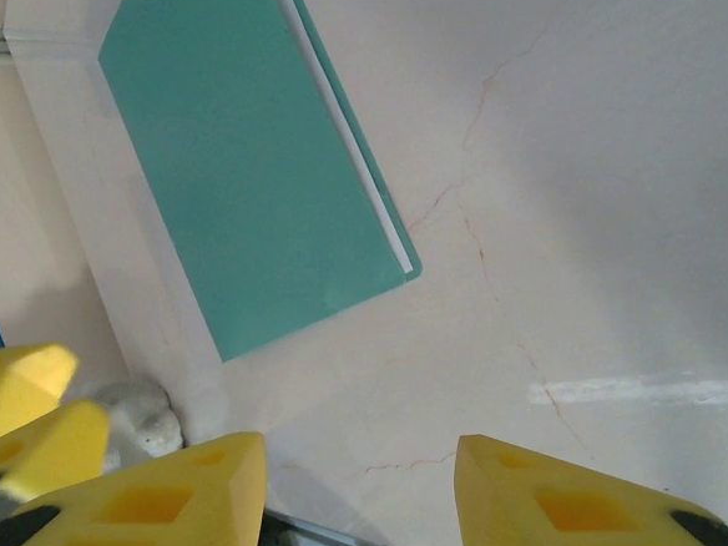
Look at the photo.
I'd like the distance from the camera to the surface at (84, 148). 60.2cm
Give me the direct distance from the surface at (40, 145) to the surface at (496, 413). 84.4cm
I'm trying to figure out if the surface at (195, 18) or the surface at (541, 439) is closer to the camera. Which? the surface at (541, 439)
From where this photo was taken, how far away is the surface at (185, 322)? 52.0cm
Estimate how far from the lens the surface at (90, 233) is. 67.9cm
What's the spatial distance between the surface at (541, 439) and the surface at (185, 322)? 39.6cm
In this picture, how far from the camera is the surface at (40, 145)? 78.2cm
distance camera the surface at (496, 413) 25.5cm
